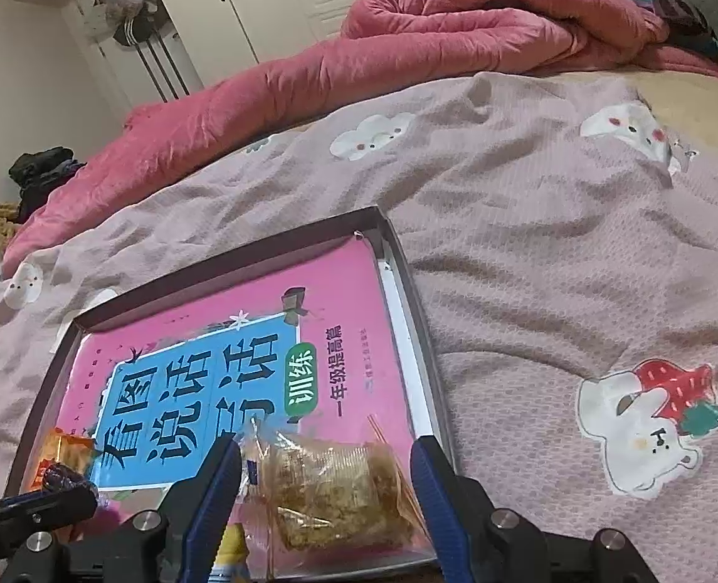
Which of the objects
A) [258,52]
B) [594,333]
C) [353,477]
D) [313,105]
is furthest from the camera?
[258,52]

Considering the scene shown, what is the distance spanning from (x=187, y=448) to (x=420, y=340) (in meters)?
0.14

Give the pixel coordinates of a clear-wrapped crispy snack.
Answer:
(333, 489)

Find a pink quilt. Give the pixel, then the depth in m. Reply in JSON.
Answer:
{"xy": [395, 37], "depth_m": 0.598}

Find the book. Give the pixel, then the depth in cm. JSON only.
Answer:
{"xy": [358, 308], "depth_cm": 23.5}

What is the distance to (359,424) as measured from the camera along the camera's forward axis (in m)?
0.18

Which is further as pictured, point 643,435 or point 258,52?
point 258,52

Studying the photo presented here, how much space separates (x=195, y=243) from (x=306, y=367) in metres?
0.22

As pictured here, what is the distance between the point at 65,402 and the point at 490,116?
50.4 cm

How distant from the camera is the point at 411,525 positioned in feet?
0.40

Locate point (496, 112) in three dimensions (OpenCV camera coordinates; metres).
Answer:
(0.156, -0.206, 0.384)

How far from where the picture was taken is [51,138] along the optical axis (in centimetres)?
183.0

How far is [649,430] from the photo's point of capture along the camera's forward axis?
133mm

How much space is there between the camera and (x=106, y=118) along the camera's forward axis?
245.8 cm

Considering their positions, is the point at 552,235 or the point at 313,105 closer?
the point at 552,235

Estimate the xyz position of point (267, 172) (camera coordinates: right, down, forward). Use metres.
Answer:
(-0.096, -0.132, 0.397)

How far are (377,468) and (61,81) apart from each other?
3304mm

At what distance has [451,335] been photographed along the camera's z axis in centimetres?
20.3

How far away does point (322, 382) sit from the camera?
0.673 feet

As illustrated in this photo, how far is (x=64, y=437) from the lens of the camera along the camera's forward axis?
0.19 meters
